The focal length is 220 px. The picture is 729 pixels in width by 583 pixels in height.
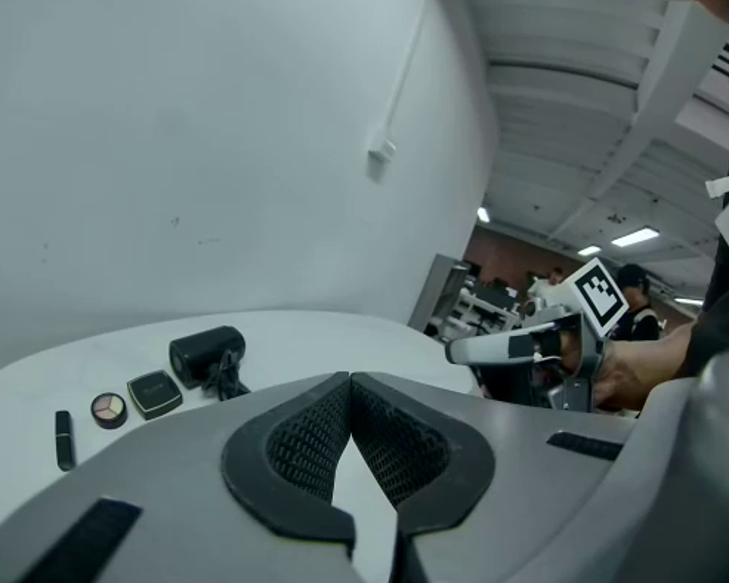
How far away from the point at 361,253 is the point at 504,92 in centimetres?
174.1

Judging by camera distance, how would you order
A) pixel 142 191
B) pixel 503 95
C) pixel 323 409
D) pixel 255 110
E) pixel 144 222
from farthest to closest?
1. pixel 503 95
2. pixel 255 110
3. pixel 144 222
4. pixel 142 191
5. pixel 323 409

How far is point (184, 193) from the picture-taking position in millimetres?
314

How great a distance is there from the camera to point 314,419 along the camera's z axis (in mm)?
81

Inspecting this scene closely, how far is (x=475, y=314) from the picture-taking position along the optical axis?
16.457 ft

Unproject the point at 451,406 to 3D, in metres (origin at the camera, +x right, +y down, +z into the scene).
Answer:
(0.033, 0.044, 0.080)

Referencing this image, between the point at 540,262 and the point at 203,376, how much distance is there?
6241 millimetres

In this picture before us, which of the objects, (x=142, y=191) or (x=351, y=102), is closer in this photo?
(x=142, y=191)

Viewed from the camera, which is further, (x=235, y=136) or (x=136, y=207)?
(x=235, y=136)

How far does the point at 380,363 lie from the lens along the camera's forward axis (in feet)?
1.88

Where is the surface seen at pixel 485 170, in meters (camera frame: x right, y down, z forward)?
(1.224, -1.153, 1.893)

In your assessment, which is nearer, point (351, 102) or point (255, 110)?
point (255, 110)

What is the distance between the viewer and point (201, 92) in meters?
0.24

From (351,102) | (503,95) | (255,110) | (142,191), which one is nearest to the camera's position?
(142,191)

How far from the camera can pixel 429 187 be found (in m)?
1.07

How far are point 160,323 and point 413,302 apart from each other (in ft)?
4.96

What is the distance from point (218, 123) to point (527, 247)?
610.8 cm

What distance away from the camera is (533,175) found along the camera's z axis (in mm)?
2601

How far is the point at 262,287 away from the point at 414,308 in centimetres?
135.0

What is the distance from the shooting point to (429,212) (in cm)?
119.0

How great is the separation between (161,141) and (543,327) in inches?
23.26

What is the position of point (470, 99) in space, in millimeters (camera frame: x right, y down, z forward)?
(708, -1176, 1052)

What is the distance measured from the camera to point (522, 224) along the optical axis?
460.7cm
